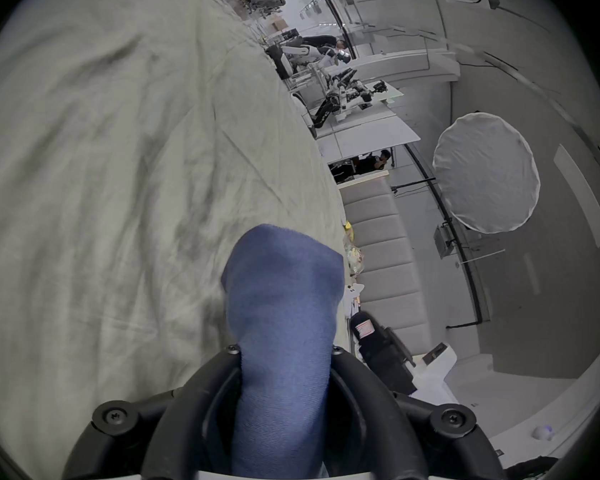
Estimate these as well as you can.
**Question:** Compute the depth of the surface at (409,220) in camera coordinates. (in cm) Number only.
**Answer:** 708

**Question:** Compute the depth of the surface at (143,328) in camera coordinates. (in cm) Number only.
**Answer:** 9

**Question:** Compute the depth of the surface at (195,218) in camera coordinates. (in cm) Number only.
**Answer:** 15

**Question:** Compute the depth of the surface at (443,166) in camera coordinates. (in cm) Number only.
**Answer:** 121

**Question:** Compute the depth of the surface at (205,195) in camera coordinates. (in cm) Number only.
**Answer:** 17

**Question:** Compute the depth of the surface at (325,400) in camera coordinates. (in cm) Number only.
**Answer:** 7

